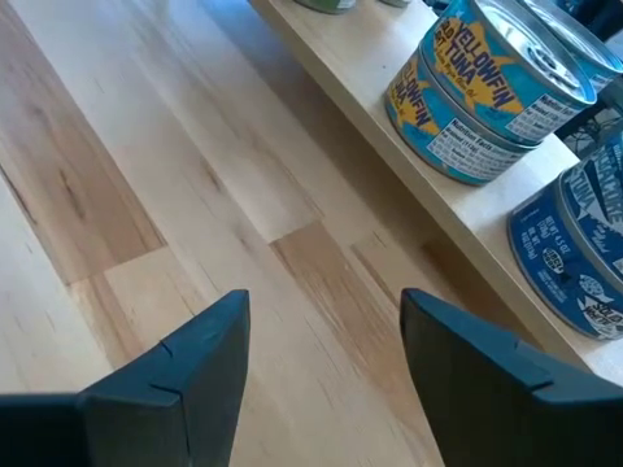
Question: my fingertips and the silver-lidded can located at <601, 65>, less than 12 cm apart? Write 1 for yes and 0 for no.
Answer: 0

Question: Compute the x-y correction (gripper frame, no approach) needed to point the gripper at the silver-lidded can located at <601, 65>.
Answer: right 16.8 cm, then up 6.3 cm

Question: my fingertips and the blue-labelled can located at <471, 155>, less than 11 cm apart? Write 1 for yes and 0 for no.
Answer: 0

